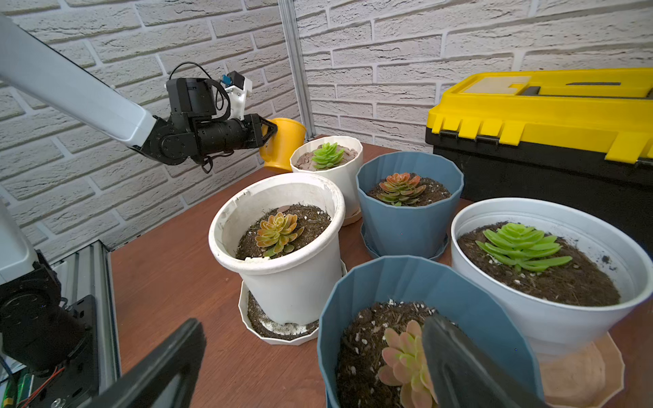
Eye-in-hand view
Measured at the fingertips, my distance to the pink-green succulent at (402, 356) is 0.115m.
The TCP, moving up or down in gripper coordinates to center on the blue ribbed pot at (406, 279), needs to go 0.074m down.
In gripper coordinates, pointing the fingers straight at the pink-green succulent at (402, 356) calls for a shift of 0.064m right and 0.085m down.
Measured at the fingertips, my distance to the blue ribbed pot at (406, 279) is 0.155m.
